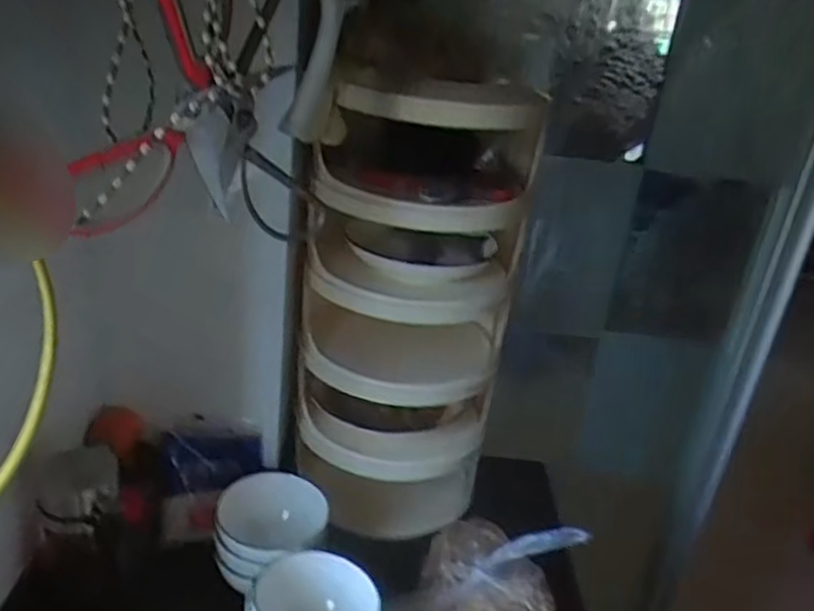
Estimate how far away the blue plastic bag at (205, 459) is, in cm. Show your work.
Edges: (161, 464), (261, 455)
Real size ≈ 11.6 cm
Apparent size = √((261 − 161)² + (464 − 455)²) = 100 px
Focal length ≈ 690 px
Depth = focal length × real size ÷ apparent size = 690 × 11.6 ÷ 100 = 80.0 cm
